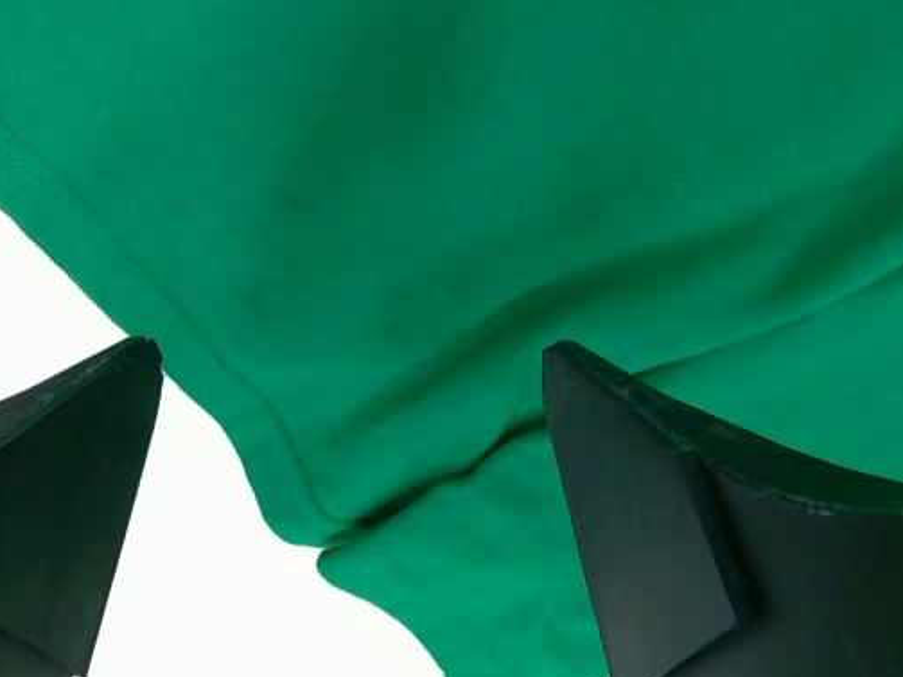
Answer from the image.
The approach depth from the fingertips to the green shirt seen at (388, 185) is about 5.0 cm.
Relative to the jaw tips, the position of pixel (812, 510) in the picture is lower.
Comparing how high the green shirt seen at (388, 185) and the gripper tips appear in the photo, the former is higher.
